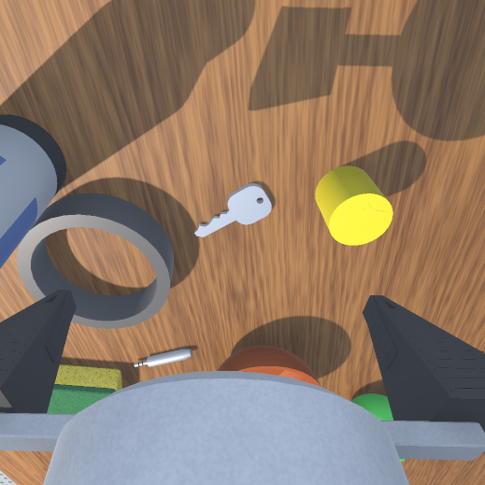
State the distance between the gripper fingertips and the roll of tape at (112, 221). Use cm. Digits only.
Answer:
9.1
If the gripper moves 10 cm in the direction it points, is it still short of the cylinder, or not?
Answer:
no
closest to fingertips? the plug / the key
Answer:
key
